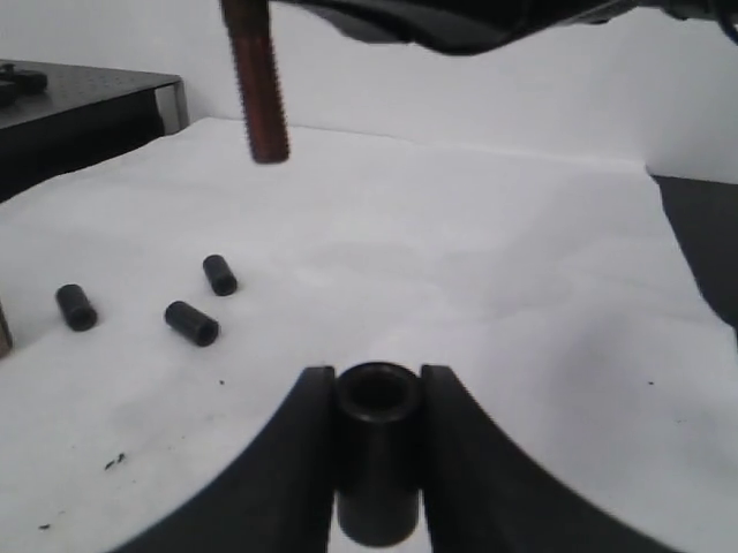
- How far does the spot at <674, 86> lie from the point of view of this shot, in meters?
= 0.629
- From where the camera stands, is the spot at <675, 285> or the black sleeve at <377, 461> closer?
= black sleeve at <377, 461>
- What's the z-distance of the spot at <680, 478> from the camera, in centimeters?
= 26.6
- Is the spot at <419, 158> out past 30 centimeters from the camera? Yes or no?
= yes
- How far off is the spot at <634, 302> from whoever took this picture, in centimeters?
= 40.3
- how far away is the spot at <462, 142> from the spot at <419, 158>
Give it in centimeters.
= 8.9
